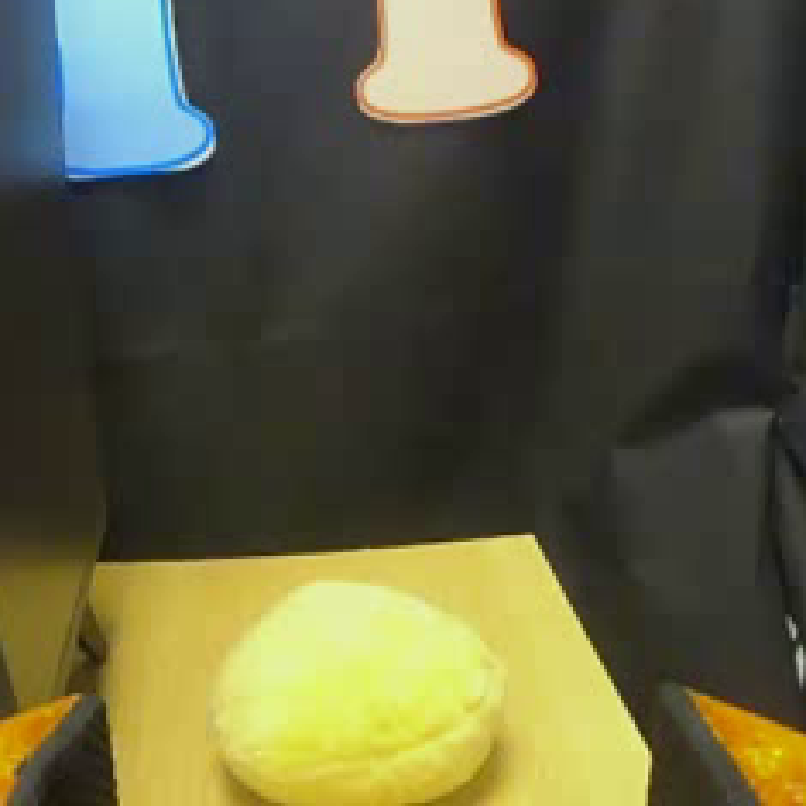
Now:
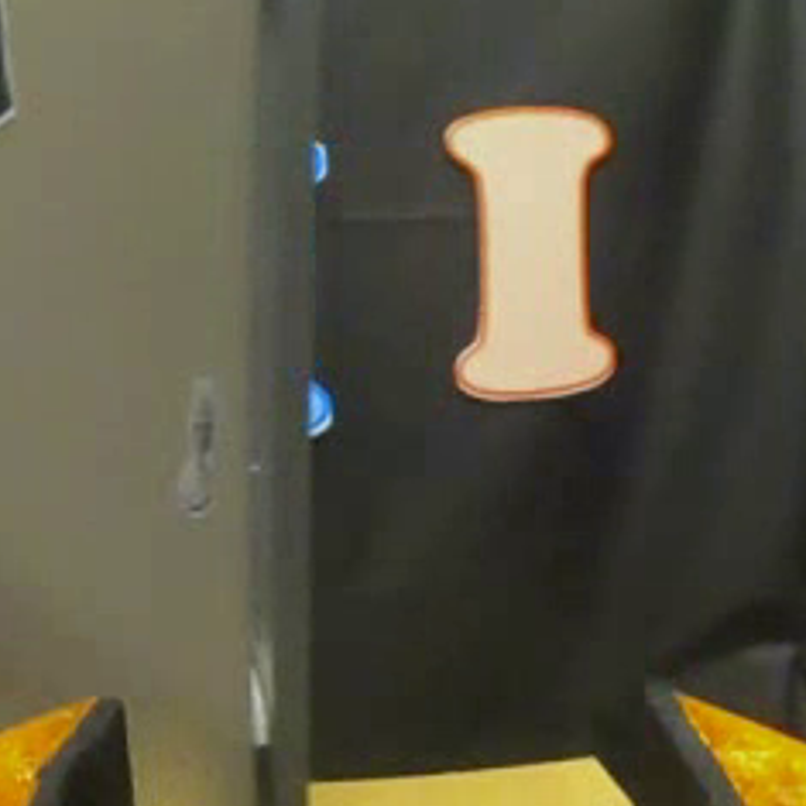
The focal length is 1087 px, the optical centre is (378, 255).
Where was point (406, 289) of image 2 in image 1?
[293, 11]
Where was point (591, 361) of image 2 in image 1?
[509, 80]
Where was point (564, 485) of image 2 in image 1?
[493, 228]
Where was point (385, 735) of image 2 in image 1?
[314, 508]
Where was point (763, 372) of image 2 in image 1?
[711, 100]
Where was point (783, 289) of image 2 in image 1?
[727, 9]
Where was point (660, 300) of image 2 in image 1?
[588, 21]
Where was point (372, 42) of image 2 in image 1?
out of view
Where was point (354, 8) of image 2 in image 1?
out of view
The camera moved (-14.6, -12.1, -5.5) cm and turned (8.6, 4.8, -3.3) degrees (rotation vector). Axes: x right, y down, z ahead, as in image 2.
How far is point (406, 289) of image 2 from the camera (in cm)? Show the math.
In image 1: (293, 11)
Lens distortion: too large to triangulate
Depth by eye ≈ 87.5 cm
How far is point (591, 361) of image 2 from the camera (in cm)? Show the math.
In image 1: (509, 80)
Lens distortion: too large to triangulate
Depth by eye ≈ 91.9 cm
